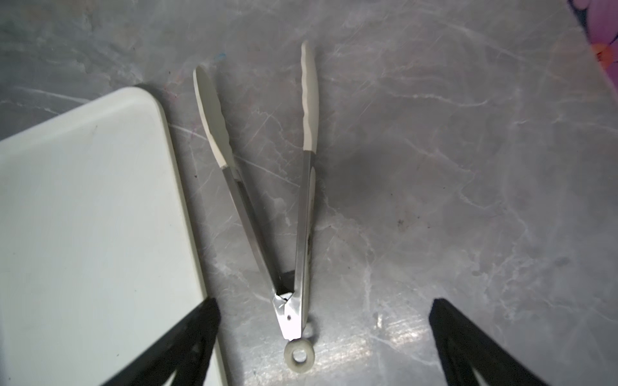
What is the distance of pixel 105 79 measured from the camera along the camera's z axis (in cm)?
22.9

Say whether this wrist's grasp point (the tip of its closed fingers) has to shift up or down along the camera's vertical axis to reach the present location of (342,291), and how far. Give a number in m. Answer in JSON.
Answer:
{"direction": "down", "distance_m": 0.032}

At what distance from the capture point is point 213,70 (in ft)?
0.716

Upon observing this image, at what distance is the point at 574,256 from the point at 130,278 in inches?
14.76

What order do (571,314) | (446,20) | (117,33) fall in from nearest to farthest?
1. (571,314)
2. (446,20)
3. (117,33)

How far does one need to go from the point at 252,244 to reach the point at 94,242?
16.1 cm

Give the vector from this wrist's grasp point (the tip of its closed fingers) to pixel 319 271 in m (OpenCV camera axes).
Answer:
(-0.002, 0.018, 0.092)

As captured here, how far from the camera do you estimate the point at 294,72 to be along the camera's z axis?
21.0 cm

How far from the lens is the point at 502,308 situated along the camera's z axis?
16.9cm

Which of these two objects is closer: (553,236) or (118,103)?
(553,236)

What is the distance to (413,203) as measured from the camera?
0.185 m

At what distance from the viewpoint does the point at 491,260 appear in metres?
0.174

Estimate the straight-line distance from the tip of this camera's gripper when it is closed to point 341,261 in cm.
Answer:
9.3

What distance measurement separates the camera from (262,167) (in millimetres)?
202

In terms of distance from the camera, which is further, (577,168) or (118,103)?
(118,103)

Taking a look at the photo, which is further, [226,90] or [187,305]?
[226,90]

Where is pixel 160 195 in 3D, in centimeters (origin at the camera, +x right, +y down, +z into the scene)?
(-15.5, 0.7, 20.5)

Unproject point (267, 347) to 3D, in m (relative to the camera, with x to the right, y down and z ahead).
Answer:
(-0.047, 0.128, 0.184)

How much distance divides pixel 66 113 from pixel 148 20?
121mm

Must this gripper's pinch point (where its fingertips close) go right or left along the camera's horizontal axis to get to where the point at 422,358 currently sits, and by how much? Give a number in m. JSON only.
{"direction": "right", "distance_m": 0.038}

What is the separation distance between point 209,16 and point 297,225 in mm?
225

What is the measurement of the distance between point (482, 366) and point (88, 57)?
0.390m

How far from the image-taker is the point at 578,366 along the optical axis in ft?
0.523

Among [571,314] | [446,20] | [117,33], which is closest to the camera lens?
[571,314]

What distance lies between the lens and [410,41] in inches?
7.92

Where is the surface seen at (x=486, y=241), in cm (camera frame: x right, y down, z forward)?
(13.2, 4.2, 17.6)

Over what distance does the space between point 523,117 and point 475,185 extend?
0.069 meters
